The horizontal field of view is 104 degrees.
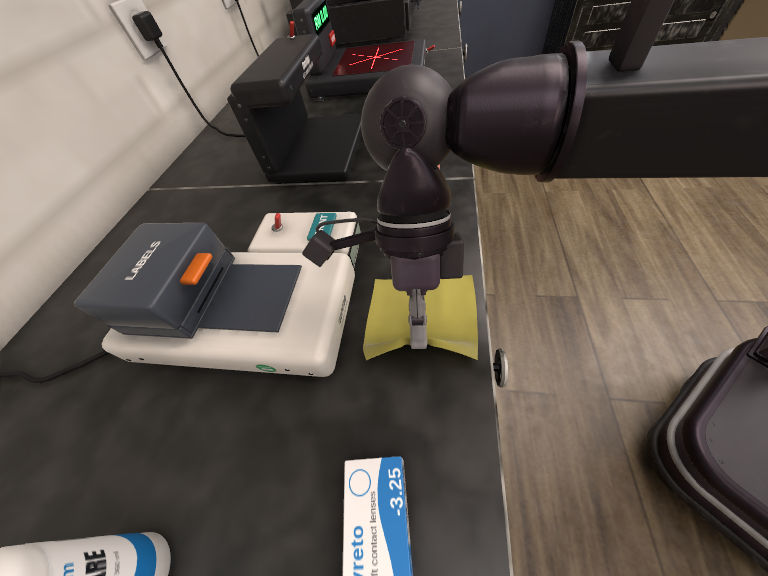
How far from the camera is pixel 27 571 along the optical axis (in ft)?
0.54

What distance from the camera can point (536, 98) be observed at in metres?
0.18

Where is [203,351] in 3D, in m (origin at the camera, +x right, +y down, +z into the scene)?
(-0.190, 0.067, 0.312)

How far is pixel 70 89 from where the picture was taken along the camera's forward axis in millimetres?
484

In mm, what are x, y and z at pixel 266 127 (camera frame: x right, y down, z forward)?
(-201, -275, 509)

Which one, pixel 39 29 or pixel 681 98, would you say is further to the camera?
pixel 39 29

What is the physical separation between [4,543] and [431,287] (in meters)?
0.46

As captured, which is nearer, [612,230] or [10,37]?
[10,37]

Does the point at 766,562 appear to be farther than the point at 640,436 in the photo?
No

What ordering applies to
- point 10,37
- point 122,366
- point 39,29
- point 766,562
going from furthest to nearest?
point 766,562, point 39,29, point 10,37, point 122,366

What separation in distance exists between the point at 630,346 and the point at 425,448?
52.15 inches

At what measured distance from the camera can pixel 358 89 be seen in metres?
0.75

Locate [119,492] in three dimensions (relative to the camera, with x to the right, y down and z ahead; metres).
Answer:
(-0.257, 0.199, 0.289)

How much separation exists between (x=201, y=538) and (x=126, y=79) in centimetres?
76.9

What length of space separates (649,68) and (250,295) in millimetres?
375

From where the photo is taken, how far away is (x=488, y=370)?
315 millimetres

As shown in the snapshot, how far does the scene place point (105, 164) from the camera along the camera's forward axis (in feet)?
1.76

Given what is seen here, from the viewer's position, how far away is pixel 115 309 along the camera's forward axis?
0.28 m

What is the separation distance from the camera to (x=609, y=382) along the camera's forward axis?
112.7 centimetres

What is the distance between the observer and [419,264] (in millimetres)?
247

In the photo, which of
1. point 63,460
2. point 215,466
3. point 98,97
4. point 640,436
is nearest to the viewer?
point 215,466

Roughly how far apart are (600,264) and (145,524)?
175.6cm

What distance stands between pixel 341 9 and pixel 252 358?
115.1 cm
